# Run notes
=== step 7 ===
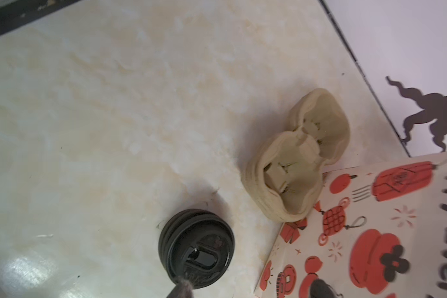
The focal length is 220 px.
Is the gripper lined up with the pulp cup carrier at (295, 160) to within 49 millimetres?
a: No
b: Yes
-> a
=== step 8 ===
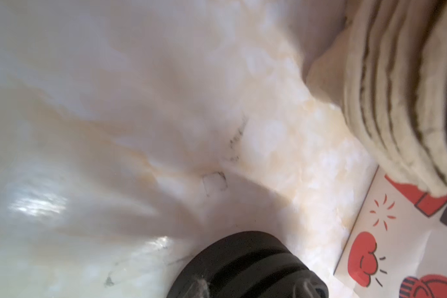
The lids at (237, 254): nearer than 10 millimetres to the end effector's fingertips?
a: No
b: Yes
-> a
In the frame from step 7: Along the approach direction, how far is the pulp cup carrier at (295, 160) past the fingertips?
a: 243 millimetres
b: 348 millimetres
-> a
